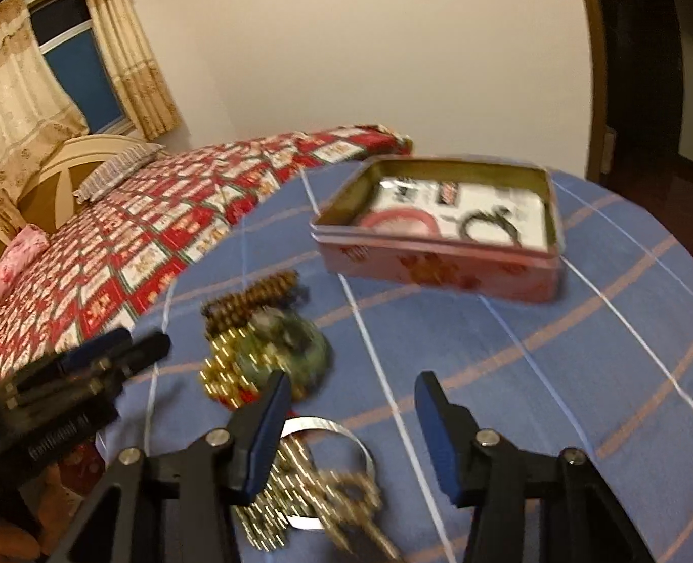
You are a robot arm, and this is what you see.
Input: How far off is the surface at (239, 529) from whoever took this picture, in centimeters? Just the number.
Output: 12.7
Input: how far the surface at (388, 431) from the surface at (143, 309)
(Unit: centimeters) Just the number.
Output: 33.2
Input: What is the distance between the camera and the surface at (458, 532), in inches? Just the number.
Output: 4.2
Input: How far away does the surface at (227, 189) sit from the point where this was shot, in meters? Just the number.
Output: 0.497
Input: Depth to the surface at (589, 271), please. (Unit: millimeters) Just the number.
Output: 202
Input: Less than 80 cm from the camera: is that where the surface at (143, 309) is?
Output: Yes
